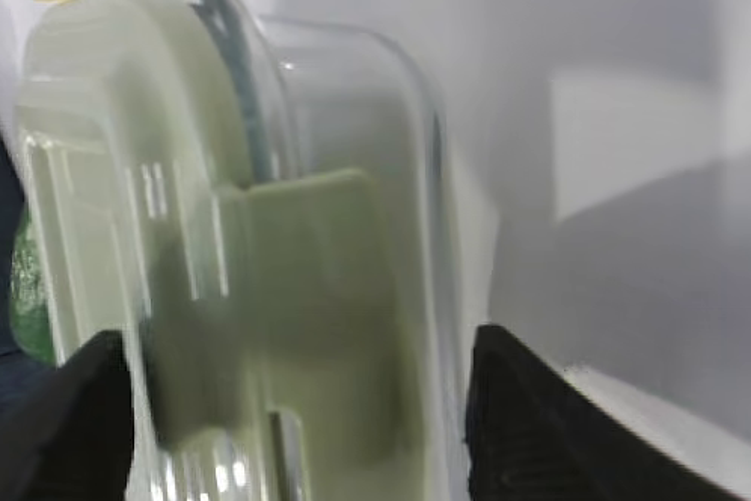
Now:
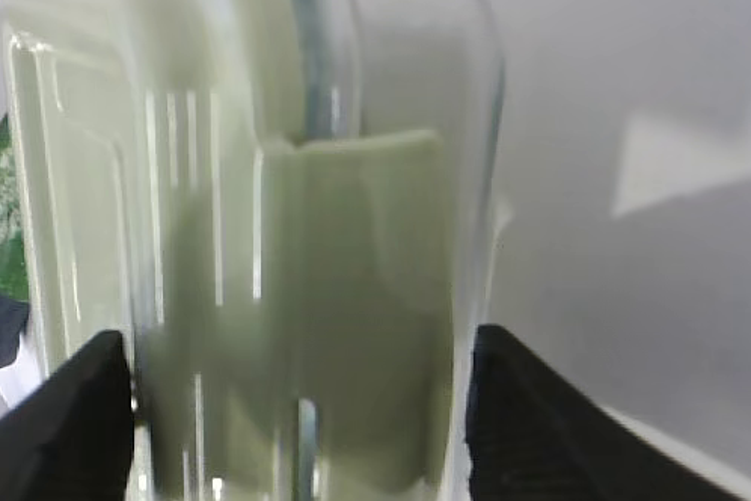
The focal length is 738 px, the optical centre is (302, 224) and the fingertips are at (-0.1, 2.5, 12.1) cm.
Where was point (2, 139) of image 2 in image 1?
[25, 211]
